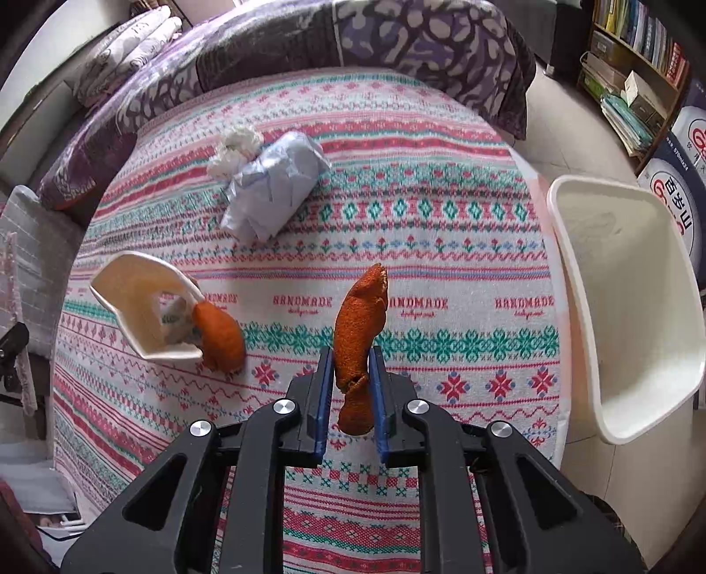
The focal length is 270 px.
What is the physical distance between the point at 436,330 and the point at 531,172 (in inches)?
6.34

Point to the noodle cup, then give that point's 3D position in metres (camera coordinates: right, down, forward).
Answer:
(146, 304), at (-0.120, 0.009, 0.124)

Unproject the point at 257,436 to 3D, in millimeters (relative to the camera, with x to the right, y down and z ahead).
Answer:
(-25, 39, 61)

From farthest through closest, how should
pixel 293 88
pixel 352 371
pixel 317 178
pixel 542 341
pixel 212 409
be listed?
1. pixel 293 88
2. pixel 317 178
3. pixel 212 409
4. pixel 542 341
5. pixel 352 371

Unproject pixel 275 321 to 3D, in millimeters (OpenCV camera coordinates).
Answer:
(-50, 21, 169)

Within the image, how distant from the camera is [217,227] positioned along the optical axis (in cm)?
20.8

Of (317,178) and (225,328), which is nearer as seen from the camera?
(225,328)

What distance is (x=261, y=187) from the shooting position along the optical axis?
6.21 inches

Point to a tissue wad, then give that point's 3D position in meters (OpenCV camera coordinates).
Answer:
(235, 144), at (-0.104, -0.128, 0.200)

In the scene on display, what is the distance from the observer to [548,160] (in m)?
0.47

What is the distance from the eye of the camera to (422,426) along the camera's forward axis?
0.07 m

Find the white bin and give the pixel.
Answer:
[618,287]

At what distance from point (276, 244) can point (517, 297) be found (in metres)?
0.17

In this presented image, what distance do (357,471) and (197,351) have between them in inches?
4.40

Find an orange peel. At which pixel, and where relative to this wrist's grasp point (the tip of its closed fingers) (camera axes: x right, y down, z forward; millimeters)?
(360, 318), offset (2, -24, -12)

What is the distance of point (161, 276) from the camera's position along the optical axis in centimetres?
12.6

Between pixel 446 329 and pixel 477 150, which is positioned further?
pixel 477 150

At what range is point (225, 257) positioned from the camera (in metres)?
0.20

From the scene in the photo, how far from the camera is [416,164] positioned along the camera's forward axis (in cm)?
18.7

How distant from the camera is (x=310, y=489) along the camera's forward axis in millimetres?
129

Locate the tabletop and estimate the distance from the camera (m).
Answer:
(441, 230), 0.169 m

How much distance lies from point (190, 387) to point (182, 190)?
0.20 metres
